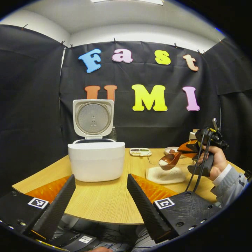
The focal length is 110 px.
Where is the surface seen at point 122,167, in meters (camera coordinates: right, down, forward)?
(-0.010, 0.197, 0.437)

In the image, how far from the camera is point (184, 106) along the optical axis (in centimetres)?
98.4

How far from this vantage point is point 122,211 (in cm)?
23.4

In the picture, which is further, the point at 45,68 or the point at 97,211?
the point at 45,68

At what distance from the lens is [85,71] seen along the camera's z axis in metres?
0.992

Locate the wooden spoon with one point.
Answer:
(170, 160)

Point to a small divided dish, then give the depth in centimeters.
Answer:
[140, 151], 80.7 centimeters

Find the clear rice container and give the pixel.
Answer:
(166, 174)

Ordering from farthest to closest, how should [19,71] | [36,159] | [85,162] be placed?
[36,159]
[19,71]
[85,162]

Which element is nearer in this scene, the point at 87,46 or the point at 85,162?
the point at 85,162

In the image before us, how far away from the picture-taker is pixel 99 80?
100.8 centimetres

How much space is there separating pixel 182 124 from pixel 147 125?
0.364 m

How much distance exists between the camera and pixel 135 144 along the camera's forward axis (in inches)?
40.77

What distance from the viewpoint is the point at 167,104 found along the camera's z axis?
100.4 centimetres

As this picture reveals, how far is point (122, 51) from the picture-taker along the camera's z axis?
978 mm

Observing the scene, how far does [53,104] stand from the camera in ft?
2.922

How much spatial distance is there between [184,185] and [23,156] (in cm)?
107.5

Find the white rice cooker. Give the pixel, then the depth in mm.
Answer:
(96, 161), 378 mm

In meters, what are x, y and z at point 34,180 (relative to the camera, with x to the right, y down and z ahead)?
(-0.378, 0.275, 0.302)

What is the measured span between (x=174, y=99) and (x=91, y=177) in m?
1.007

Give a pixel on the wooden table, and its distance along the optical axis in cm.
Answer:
[106, 203], 26.9 cm

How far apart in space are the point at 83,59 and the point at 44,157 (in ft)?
4.049
